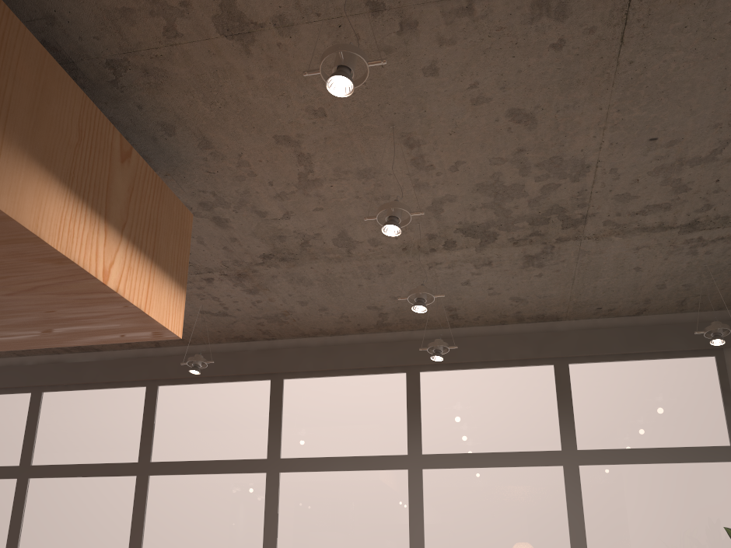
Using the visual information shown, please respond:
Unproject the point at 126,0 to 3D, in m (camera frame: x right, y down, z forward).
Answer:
(-0.75, -0.85, 2.21)

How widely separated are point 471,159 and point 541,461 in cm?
235

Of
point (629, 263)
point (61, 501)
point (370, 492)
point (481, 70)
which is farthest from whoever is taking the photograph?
point (61, 501)

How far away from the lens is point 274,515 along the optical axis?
465 cm

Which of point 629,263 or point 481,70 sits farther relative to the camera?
point 629,263

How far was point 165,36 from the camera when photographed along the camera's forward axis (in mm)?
2352

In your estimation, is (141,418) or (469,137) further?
(141,418)

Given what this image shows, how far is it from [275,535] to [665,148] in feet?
11.2

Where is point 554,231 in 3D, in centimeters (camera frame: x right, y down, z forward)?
(98, -22, 361)

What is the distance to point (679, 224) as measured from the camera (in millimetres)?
3543

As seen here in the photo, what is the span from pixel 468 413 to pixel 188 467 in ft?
6.81

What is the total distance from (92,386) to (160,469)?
36.8 inches

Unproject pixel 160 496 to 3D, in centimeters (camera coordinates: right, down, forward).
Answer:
(-150, 163, 487)

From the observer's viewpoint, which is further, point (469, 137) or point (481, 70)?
point (469, 137)

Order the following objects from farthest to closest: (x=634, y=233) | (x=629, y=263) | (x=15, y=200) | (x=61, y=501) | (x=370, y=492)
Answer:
(x=61, y=501), (x=370, y=492), (x=629, y=263), (x=634, y=233), (x=15, y=200)

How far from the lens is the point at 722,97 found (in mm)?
2650

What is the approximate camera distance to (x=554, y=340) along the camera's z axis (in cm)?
473

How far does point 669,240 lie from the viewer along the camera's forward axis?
371 cm

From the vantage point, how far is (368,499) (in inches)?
180

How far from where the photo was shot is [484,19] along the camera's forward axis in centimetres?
230

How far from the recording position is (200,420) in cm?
506

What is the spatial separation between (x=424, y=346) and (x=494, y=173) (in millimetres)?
2030

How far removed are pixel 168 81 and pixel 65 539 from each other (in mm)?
3844
